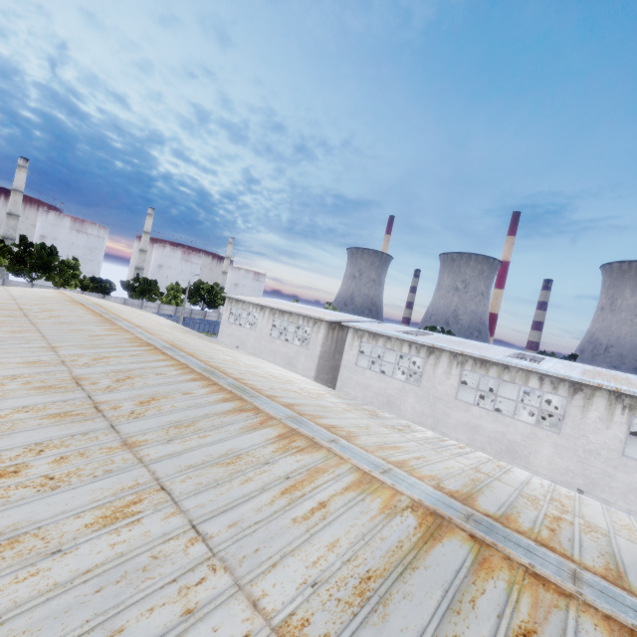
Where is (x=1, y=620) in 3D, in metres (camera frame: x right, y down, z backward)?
(-2.93, 2.79, -2.94)

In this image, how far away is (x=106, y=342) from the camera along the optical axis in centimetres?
1244

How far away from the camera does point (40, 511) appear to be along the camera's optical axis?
165 inches

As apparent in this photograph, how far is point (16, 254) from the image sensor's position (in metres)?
45.1

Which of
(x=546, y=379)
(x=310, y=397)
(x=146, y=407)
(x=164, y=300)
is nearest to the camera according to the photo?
(x=146, y=407)

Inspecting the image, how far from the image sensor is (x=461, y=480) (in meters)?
7.15

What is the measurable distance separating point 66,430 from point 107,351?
19.5ft

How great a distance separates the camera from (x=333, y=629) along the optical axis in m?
3.27

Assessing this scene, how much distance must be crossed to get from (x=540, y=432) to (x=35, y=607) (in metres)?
21.3

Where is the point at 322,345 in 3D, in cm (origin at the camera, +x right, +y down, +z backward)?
(41, 248, -2886)

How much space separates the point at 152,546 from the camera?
3.91 meters

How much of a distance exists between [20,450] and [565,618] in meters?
8.19

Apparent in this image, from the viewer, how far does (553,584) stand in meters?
4.19

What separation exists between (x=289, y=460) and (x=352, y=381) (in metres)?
20.2

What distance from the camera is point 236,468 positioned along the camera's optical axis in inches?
225

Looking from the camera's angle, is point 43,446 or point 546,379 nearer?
point 43,446

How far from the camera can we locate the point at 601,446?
16.0 meters

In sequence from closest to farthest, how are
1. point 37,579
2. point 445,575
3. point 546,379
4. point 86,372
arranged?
1. point 37,579
2. point 445,575
3. point 86,372
4. point 546,379

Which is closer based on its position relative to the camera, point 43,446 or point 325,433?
point 43,446

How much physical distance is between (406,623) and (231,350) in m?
16.6

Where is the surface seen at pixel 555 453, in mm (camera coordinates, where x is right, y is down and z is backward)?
(12763, 7251, -17125)

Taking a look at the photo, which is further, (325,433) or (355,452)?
(325,433)

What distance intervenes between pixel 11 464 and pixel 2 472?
0.67ft
